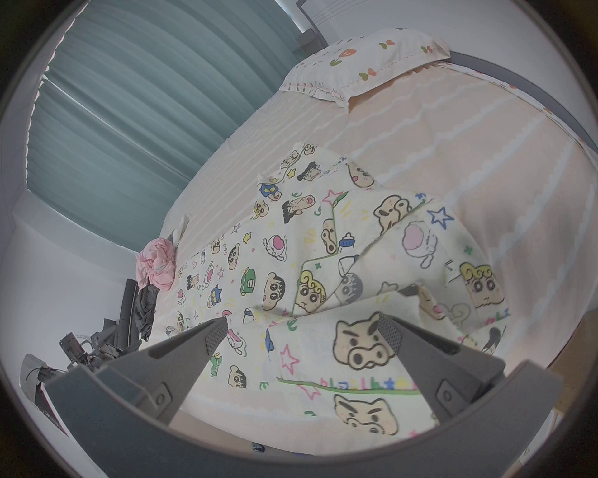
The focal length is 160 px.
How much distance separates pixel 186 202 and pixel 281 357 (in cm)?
108.0

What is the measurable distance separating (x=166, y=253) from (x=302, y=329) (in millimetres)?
713

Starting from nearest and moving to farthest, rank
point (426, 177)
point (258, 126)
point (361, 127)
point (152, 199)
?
point (426, 177)
point (361, 127)
point (258, 126)
point (152, 199)

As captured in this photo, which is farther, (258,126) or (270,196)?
(258,126)

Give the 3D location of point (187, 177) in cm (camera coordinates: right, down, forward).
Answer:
(-112.3, -61.6, 135.5)

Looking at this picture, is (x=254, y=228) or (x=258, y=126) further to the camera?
(x=258, y=126)

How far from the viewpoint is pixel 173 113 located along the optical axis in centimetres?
88.3

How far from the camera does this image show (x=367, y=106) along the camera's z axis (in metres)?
0.270

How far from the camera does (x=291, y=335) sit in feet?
0.459

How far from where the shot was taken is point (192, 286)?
376 millimetres

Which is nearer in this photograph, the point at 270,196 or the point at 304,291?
the point at 304,291

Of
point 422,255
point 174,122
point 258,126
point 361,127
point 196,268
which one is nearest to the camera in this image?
point 422,255

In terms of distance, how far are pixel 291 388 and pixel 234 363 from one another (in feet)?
0.394

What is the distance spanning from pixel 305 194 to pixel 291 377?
24.5 centimetres

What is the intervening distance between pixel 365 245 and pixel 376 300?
0.208 feet

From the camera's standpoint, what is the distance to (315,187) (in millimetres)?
226

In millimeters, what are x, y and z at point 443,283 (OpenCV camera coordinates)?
(127, 38, 109)

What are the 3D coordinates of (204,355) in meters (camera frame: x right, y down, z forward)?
(-0.047, 0.058, 0.062)

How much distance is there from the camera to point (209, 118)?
40.89 inches

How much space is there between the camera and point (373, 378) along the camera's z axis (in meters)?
0.085

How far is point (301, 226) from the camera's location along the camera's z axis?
0.763ft

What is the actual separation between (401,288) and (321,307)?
88mm

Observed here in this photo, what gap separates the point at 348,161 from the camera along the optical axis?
21.8 centimetres
